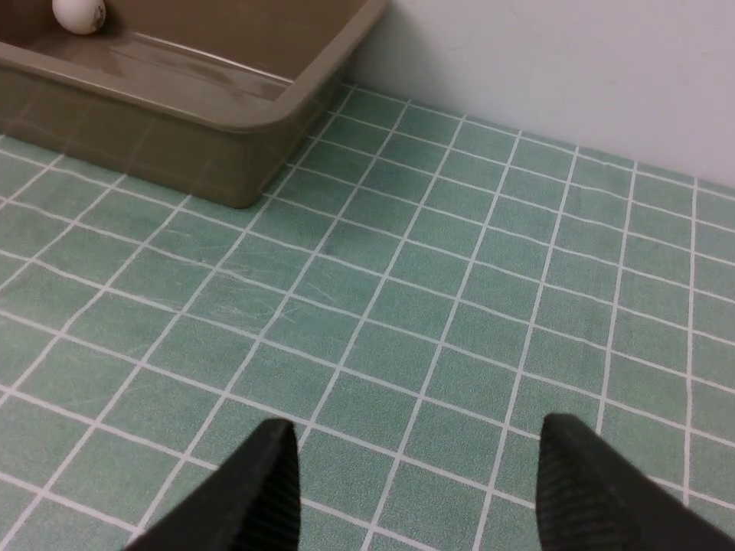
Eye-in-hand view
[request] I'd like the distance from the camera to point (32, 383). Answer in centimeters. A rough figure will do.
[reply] 36 cm
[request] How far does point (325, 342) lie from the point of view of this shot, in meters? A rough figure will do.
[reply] 0.40 m
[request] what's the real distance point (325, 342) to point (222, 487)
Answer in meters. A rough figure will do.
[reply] 0.31 m
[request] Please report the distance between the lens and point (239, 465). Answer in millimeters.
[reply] 97 mm
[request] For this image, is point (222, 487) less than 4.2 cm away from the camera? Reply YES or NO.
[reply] NO
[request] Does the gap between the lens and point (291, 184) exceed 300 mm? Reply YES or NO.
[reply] YES
